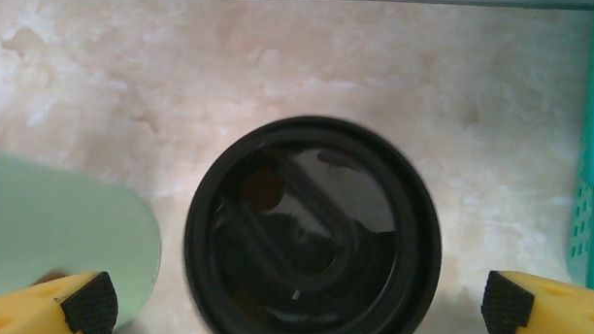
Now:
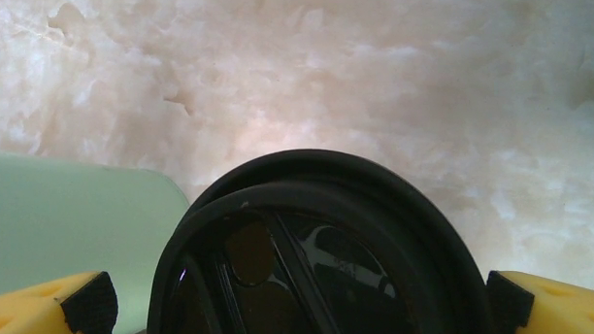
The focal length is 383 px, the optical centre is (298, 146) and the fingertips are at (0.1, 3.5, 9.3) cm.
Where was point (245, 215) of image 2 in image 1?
[260, 157]
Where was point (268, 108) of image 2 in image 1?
[230, 128]
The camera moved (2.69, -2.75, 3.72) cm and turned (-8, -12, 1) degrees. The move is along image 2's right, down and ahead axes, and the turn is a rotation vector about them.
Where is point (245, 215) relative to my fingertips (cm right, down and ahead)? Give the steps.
In image 1: (260, 157)
Lens distortion: small
Without the rotation = (260, 157) rotated by (8, 12, -1) degrees = (340, 103)
Shift in y = 103 − 215 = -112 px
Pixels from centre = 103 − 146 = -43 px
Depth = (focal length × move down − pixels from centre × move ahead) / shift = (383 × (-2.75) − (-43) × 3.72) / (-112) = (-1053.25 − (-159.96)) / (-112) = -893.29 / (-112) = 8.0 cm
Right of the camera = (x − centre x) × depth / focal length = (245 − 298) × 8.0 / 383 = -1.1 cm
Down from the camera = (y − centre y) × depth / focal length = (215 − 146) × 8.0 / 383 = 1.4 cm
From the fingertips = (right, down, depth) − fingertips = (-1.1, 1.4, 8.0) − (0.1, 3.5, 9.3) = (-1.2, -2.1, -1.3) cm
Would the fingertips close on that exact spot? no
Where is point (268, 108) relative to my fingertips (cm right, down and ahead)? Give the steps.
In image 1: (230, 128)
Lens distortion: small
Without the rotation = (230, 128) rotated by (8, 12, -1) degrees = (310, 75)
Shift in x = 310 − 268 = 42 px
Pixels from centre = 310 − 298 = 12 px
Depth = (focal length × move right − pixels from centre × move ahead) / shift = (383 × 2.69 − 12 × 3.72) / 42 = (1030.27 − 44.64) / 42 = 985.63 / 42 = 23.5 cm
Right of the camera = (x − centre x) × depth / focal length = (268 − 298) × 23.5 / 383 = -1.8 cm
Down from the camera = (y − centre y) × depth / focal length = (108 − 146) × 23.5 / 383 = -2.3 cm
From the fingertips = (right, down, depth) − fingertips = (-1.8, -2.3, 23.5) − (0.1, 3.5, 9.3) = (-1.9, -5.8, 14.2) cm
Would the fingertips close on that exact spot? no
